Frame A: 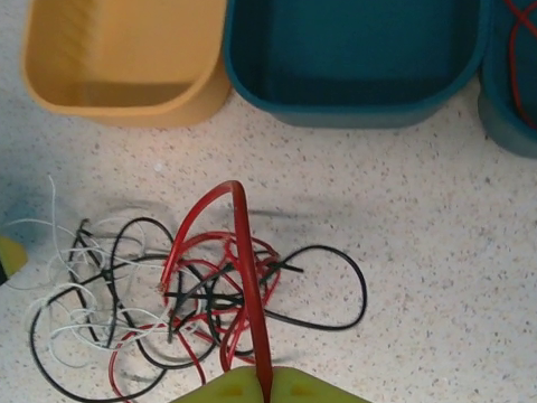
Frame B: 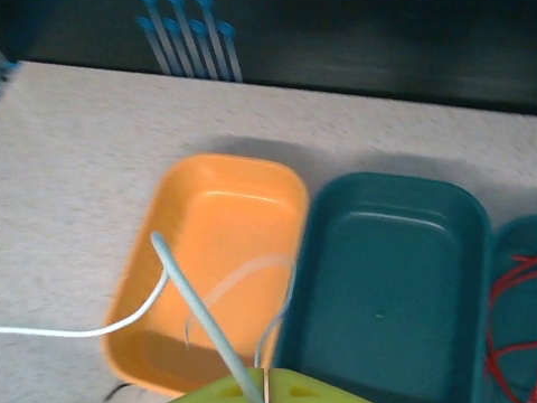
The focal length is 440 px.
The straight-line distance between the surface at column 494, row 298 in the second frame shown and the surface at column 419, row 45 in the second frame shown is 27.6 cm.
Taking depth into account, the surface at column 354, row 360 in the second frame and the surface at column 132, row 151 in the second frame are 38.0 cm apart.
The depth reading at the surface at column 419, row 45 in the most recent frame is 48.6 cm.
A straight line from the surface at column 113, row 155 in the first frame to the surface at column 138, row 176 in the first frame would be 3.2 cm long.
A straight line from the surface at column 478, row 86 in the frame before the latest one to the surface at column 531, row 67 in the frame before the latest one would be 3.7 cm long.
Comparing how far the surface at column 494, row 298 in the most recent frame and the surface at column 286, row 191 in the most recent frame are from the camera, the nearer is the surface at column 494, row 298 in the most recent frame.
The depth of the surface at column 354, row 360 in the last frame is 41.3 cm.
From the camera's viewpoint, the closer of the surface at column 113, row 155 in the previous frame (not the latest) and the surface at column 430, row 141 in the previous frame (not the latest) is the surface at column 430, row 141 in the previous frame (not the latest).
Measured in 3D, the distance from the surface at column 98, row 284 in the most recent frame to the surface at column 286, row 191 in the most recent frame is 24.0 cm.
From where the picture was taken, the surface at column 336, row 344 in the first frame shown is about 31.1 cm away.
